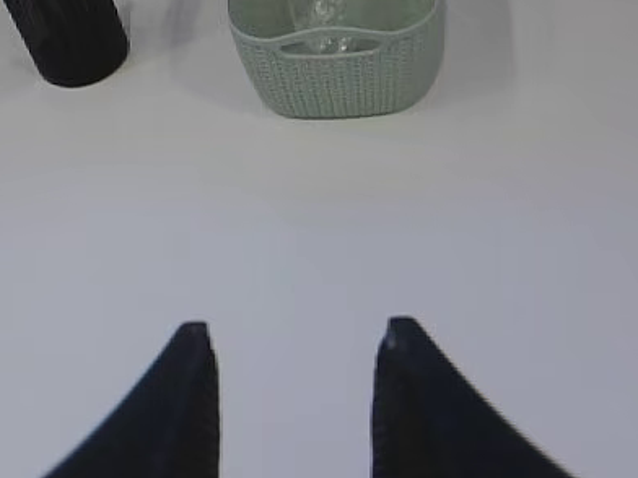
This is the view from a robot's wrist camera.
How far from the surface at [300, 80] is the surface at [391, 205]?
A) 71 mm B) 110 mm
B
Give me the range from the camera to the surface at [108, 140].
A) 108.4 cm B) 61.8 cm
B
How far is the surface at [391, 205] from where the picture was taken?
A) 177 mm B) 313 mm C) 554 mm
C
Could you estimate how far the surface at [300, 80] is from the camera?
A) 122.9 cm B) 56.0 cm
B
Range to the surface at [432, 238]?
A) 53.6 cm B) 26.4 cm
A
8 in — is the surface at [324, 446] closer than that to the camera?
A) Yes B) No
B
